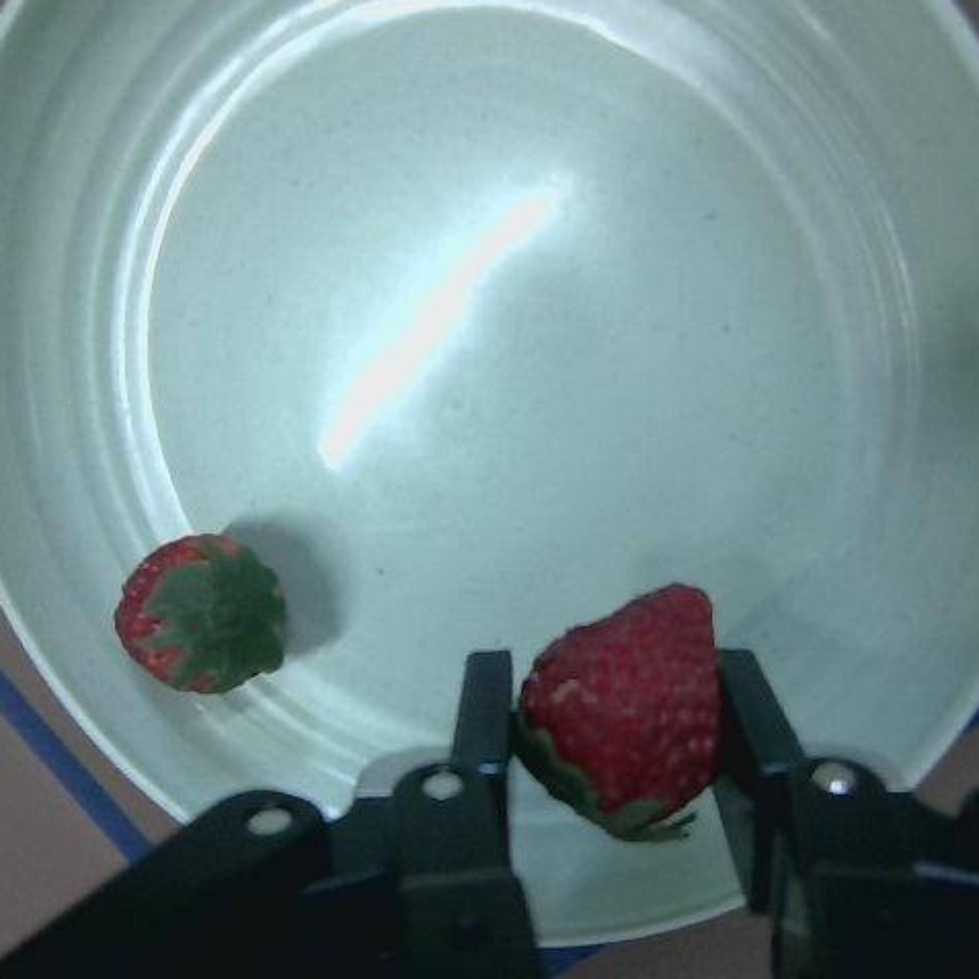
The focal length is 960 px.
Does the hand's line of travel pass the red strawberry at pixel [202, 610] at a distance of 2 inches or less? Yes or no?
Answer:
No.
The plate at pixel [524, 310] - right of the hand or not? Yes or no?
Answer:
No.
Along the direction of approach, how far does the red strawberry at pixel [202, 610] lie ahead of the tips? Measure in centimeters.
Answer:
1.8 centimeters.
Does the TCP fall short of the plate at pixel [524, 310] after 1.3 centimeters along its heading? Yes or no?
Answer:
Yes.
